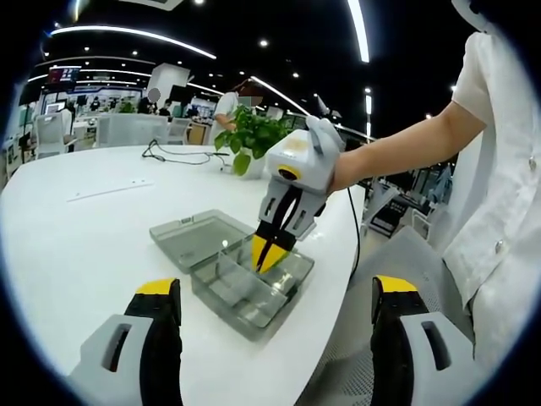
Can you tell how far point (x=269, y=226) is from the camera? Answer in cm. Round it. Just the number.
23
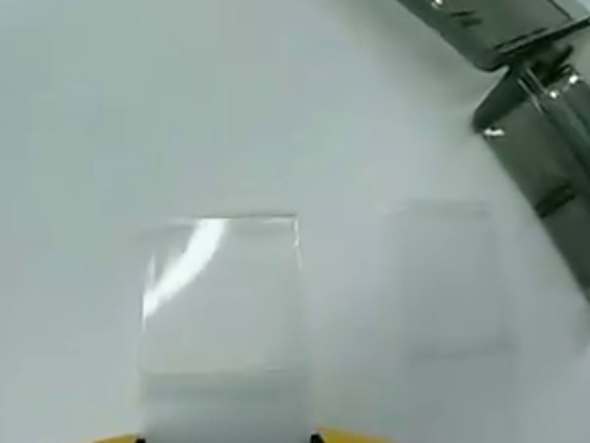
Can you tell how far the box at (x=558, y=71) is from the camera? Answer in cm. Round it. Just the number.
23
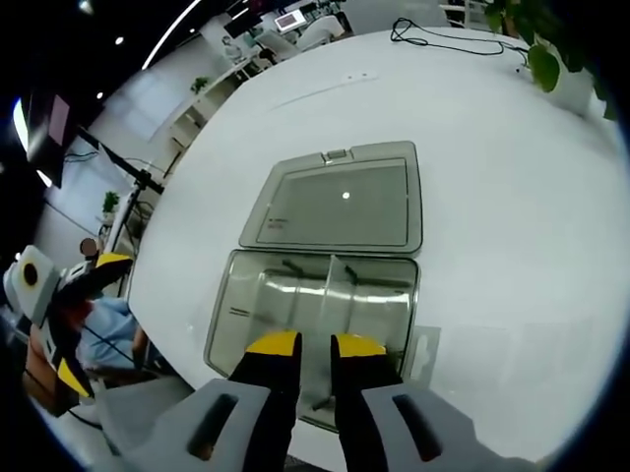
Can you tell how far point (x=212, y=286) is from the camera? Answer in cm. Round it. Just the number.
25
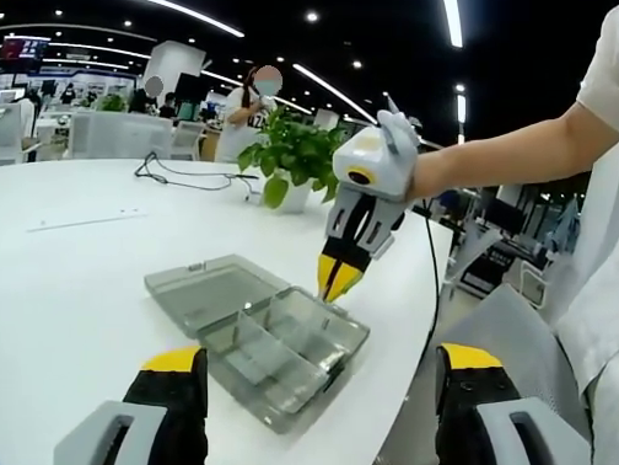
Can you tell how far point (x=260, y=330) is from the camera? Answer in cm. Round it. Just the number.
23
